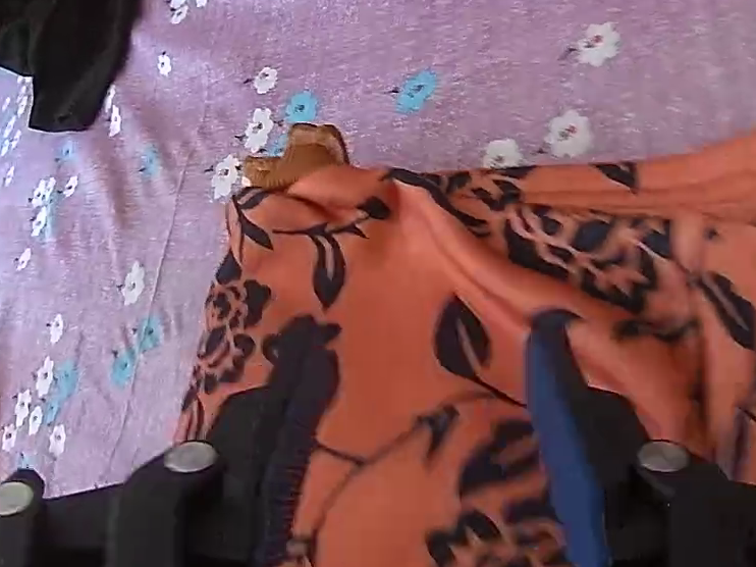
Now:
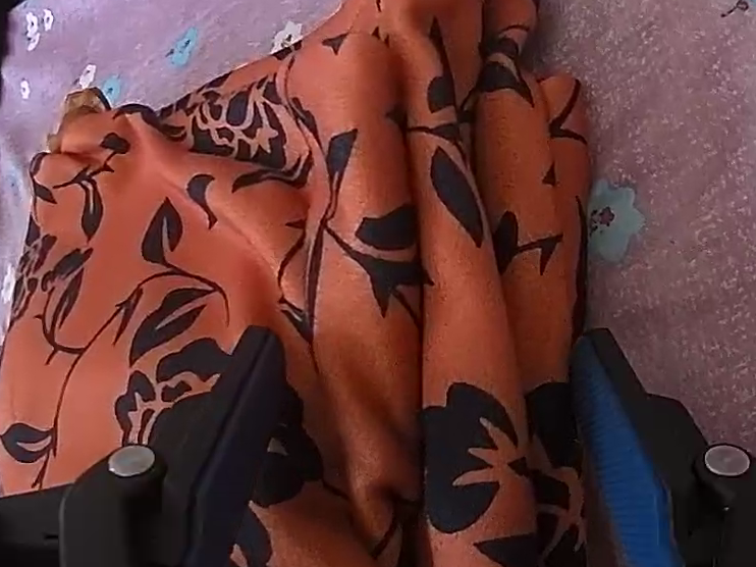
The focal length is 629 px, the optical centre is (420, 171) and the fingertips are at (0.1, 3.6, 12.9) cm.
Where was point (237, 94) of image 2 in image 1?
[590, 219]
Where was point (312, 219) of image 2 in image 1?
[717, 398]
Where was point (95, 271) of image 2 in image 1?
[357, 359]
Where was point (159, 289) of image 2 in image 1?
[482, 414]
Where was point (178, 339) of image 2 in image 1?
[524, 479]
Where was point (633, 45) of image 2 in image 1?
out of view
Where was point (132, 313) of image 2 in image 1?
[448, 436]
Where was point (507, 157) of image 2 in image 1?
out of view
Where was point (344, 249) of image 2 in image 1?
out of view
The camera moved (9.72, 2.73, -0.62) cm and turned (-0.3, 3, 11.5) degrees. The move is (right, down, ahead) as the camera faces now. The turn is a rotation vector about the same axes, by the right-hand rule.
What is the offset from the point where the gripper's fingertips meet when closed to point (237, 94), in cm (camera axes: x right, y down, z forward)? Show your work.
In image 1: (590, 219)
Lens distortion: small
Without the rotation = (590, 219) rotated by (0.3, -3, -11.5) degrees = (561, 184)
Disparity in x = 561 − 237 = 324 px
Pixels from centre = 561 − 420 = 141 px
Depth = (focal length × move right − pixels from centre × move ahead) ÷ disparity = (629 × 9.72 − 141 × (-0.62)) ÷ 324 = (6113.88 − (-87.42)) ÷ 324 = 6201.3 ÷ 324 = 19.1 cm
Right of the camera ≈ -5.7 cm
Down from the camera ≈ -2.4 cm
Offset = (right, down, depth) − fingertips = (-5.7, -2.4, 19.1) − (0.1, 3.6, 12.9) = (-5.8, -6.0, 6.2) cm
Between the fingers? no
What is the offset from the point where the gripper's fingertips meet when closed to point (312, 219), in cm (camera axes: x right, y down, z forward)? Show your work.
In image 1: (717, 398)
Lens distortion: too large to triangulate
Depth ≈ 13.7 cm
Right of the camera = (x − centre x) × depth ÷ focal length = (312 − 420) × 13.7 ÷ 629 = -2.4 cm
Down from the camera = (y − centre y) × depth ÷ focal length = (219 − 171) × 13.7 ÷ 629 = 1.0 cm
Offset = (right, down, depth) − fingertips = (-2.4, 1.0, 13.7) − (0.1, 3.6, 12.9) = (-2.5, -2.6, 0.8) cm
Between the fingers? no
